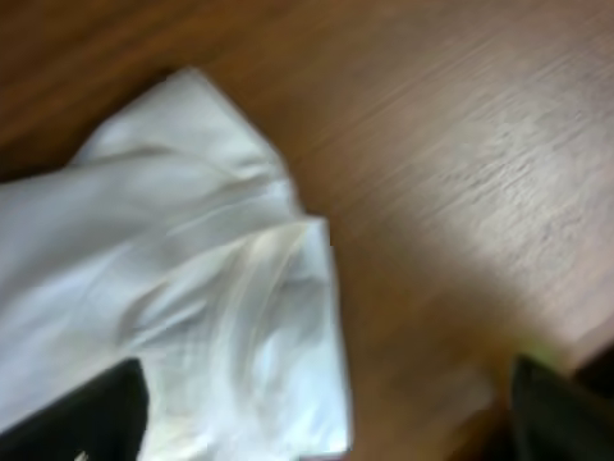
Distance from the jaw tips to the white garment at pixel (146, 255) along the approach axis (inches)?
3.5
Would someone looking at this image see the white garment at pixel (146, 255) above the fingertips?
yes
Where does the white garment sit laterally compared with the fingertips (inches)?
3.2 to the left
